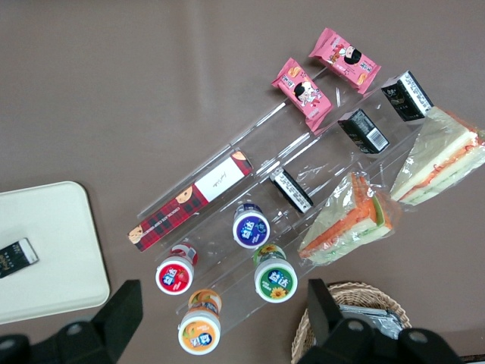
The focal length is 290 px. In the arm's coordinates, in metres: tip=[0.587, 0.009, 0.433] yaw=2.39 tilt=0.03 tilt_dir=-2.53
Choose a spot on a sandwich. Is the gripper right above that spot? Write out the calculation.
Sandwich: at (440, 158)
Going straight down, the gripper lands at: (240, 187)
Gap right in the image ≈ 0.262 m
Gap up in the image ≈ 0.056 m
Image right, in the arm's axes = (cos(yaw), sin(yaw)) = (cos(2.39), sin(2.39)) = (-0.731, 0.683)
Image up, in the arm's axes = (-sin(yaw), cos(yaw)) = (-0.683, -0.731)
Move = gap right × image right + gap up × image up = 0.262 × (-0.731, 0.683) + 0.056 × (-0.683, -0.731) = (-0.230, 0.138) m
New position = tip + move = (0.587, 0.009) + (-0.230, 0.138) = (0.357, 0.147) m
Distance to move = √((-0.230)² + 0.138²) = 0.268 m
Lined up (within 0.02 m)? 0.268 ≥ 0.02, so no
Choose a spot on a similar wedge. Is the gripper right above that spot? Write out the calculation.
Similar wedge: at (348, 221)
Going straight down, the gripper lands at: (240, 187)
Gap right in the image ≈ 0.139 m
Gap up in the image ≈ -0.020 m
Image right, in the arm's axes = (cos(yaw), sin(yaw)) = (cos(2.39), sin(2.39)) = (-0.731, 0.683)
Image up, in the arm's axes = (-sin(yaw), cos(yaw)) = (-0.683, -0.731)
Move = gap right × image right + gap up × image up = 0.139 × (-0.731, 0.683) + (-0.020) × (-0.683, -0.731) = (-0.088, 0.110) m
New position = tip + move = (0.587, 0.009) + (-0.088, 0.110) = (0.499, 0.119) m
Distance to move = √((-0.088)² + 0.110²) = 0.141 m
Lined up (within 0.02 m)? 0.141 ≥ 0.02, so no
